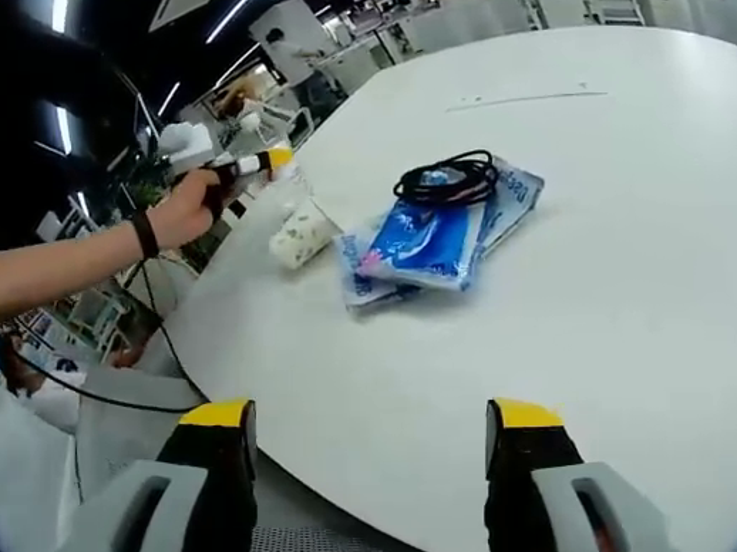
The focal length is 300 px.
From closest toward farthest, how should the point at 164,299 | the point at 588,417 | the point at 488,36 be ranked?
the point at 588,417
the point at 488,36
the point at 164,299

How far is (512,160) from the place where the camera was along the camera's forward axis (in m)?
0.304

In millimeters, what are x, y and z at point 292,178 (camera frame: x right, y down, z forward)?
(-121, -155, 449)

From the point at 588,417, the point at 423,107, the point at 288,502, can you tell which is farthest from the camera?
the point at 423,107

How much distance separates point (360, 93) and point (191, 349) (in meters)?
0.901

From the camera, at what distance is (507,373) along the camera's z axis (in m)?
0.180

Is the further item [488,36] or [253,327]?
[488,36]

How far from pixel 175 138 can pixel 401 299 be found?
34.2 cm

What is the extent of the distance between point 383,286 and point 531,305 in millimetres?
129

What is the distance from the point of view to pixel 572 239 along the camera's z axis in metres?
0.208

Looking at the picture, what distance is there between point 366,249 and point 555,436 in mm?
260

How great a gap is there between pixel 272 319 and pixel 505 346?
0.263 metres

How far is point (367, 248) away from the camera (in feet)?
1.030

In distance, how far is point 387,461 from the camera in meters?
0.182

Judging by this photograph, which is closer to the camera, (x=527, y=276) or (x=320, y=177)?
(x=527, y=276)

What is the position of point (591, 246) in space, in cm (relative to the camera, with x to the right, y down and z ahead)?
(18.1, -2.2, 19.5)

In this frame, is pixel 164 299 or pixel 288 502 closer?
pixel 288 502

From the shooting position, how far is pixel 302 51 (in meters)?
2.923

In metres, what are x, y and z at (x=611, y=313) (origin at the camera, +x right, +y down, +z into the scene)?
(0.170, 0.027, 0.158)

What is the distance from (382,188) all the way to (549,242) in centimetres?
24.6

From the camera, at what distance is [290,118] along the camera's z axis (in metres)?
2.301

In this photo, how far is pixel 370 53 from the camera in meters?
3.042

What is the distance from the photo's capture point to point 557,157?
0.270m
